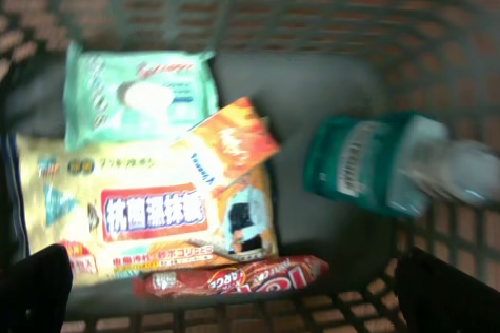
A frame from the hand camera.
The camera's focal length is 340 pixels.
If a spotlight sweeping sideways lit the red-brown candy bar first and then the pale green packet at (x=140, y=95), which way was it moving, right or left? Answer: left
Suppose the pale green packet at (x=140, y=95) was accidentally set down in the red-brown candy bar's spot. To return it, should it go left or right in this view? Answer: left
